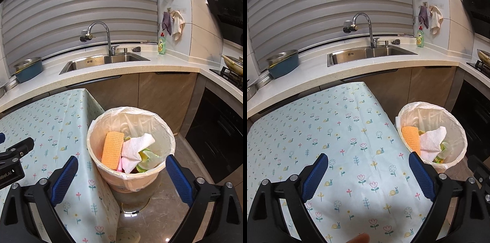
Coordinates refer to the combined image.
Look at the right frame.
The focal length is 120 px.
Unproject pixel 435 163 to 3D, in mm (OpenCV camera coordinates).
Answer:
(157, 98, 224)

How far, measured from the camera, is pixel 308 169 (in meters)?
0.08

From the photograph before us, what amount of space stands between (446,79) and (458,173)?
0.87 meters

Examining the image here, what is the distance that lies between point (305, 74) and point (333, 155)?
19.49 inches

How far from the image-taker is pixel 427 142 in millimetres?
349

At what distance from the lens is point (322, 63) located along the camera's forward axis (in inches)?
23.83

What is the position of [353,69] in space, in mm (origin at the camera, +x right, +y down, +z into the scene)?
(-67, -234, 476)

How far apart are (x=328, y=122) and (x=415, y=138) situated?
0.29 m

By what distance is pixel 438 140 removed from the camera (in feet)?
1.04

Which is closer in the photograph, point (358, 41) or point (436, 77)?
point (436, 77)

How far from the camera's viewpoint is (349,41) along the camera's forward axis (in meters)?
0.84

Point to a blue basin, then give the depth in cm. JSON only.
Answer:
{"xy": [283, 65], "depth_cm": 55.8}

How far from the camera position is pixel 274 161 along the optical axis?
0.25m

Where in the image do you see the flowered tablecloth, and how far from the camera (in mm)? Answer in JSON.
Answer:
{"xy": [329, 134], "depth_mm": 305}

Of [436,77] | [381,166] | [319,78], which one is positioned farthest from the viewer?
[436,77]

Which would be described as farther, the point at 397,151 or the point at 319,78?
the point at 319,78

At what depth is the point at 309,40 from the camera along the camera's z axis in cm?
72.9

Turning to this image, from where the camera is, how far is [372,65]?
491 millimetres

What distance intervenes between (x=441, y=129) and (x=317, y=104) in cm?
46.2
